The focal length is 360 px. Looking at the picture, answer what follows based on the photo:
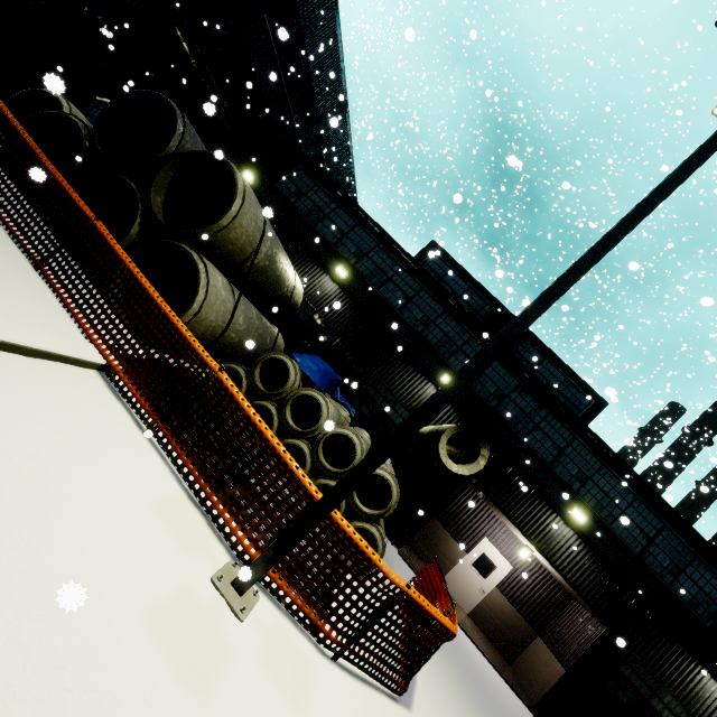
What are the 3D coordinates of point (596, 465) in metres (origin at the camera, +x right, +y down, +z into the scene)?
(8.36, 3.76, 12.59)

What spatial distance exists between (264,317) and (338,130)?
21.1 meters

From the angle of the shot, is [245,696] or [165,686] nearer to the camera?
[165,686]

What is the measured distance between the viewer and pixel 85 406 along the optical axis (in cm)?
400

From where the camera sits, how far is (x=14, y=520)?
245cm

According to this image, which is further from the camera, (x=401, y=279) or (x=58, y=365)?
(x=401, y=279)

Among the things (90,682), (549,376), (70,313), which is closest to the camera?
(90,682)

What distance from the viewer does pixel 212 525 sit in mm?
4309

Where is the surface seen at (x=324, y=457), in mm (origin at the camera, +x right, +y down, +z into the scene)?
(-746, 2166, 7832)

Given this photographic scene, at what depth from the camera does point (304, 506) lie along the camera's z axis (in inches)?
168

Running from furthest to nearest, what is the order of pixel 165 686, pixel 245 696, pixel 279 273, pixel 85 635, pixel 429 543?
pixel 429 543
pixel 279 273
pixel 245 696
pixel 165 686
pixel 85 635

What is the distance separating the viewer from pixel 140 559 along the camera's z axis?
121 inches

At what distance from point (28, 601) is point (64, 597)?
2.02 ft

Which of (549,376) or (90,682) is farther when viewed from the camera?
(549,376)

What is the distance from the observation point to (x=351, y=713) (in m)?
3.88

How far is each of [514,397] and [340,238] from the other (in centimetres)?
930

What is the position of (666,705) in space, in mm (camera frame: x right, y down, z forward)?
(9550, 10768, 11133)

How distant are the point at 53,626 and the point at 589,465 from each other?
14589 millimetres

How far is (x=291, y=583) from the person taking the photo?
166 inches

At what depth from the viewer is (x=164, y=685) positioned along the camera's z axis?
244 cm

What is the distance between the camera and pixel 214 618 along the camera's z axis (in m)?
3.26

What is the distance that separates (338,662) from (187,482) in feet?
9.45

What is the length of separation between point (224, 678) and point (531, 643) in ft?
49.3
